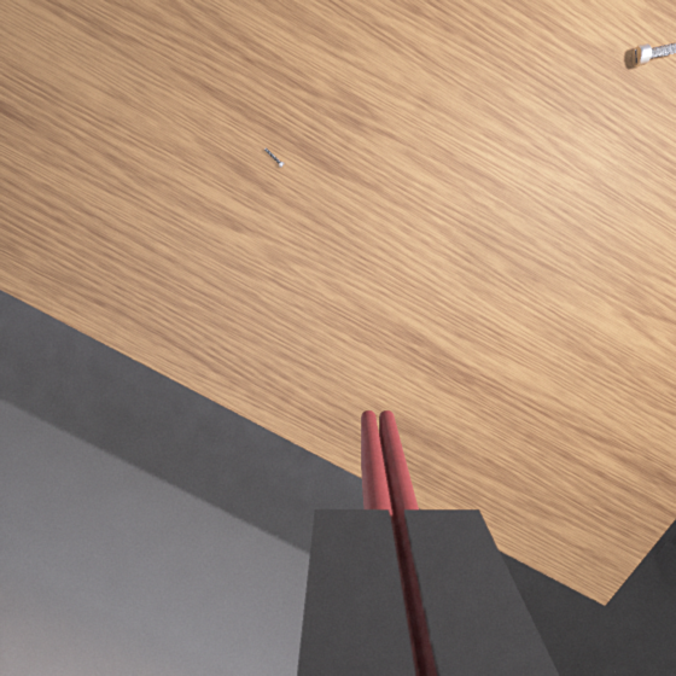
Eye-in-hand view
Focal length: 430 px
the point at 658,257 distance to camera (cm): 39.2
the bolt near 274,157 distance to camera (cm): 37.9
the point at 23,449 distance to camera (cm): 61.5
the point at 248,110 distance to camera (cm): 37.5
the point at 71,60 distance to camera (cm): 37.1
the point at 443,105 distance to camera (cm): 37.1
